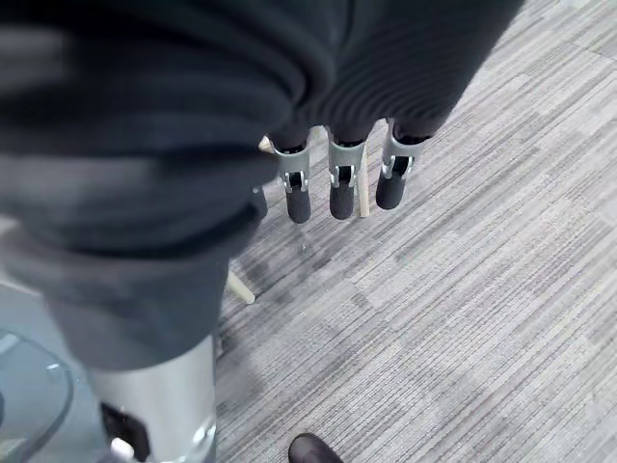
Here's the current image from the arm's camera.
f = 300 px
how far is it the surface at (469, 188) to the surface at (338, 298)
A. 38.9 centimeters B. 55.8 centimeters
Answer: A.
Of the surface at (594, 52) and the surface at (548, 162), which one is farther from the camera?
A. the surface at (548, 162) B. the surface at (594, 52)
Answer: B.
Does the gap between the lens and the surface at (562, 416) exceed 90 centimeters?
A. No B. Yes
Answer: A.
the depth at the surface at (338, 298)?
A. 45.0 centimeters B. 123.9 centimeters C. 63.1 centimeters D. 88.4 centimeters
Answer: C.
